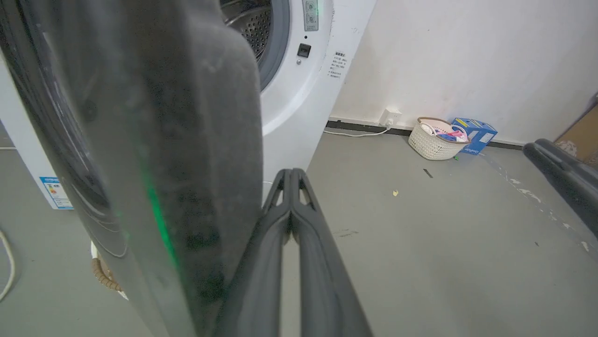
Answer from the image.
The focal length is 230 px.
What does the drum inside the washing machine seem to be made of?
Shiny metal
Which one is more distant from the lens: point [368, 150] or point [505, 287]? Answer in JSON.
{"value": "point [368, 150]"}
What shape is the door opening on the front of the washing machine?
Round
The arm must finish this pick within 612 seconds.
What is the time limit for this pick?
612 seconds
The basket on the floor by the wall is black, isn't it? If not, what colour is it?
White
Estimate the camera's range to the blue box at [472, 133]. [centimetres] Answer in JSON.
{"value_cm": 133.5}
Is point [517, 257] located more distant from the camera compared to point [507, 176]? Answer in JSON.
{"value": false}
